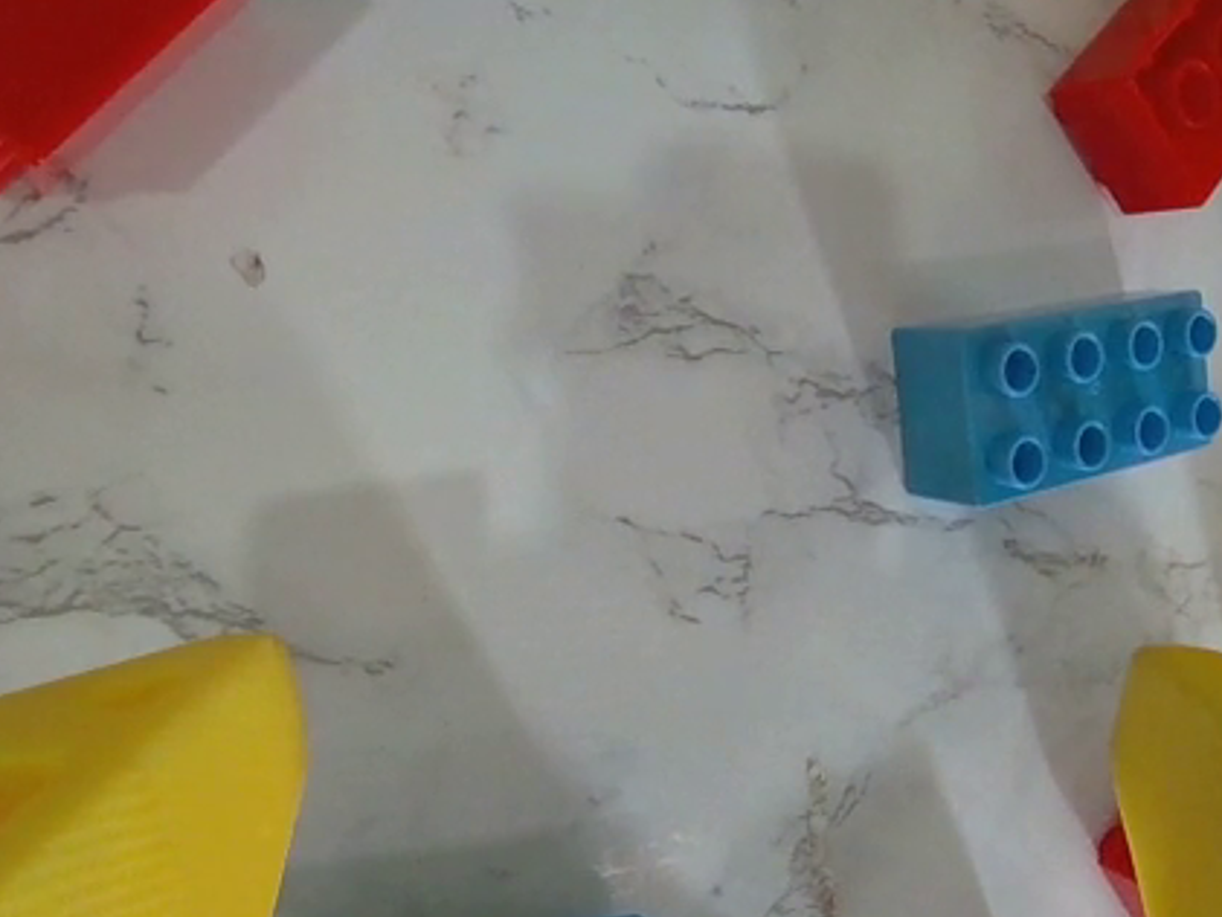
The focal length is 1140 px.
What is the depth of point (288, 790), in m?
0.09
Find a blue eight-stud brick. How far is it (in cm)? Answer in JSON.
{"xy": [1060, 393], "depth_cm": 20.4}
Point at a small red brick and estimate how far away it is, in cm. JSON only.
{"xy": [1179, 68], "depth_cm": 21.6}
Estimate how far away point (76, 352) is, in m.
0.15
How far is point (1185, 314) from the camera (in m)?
0.21
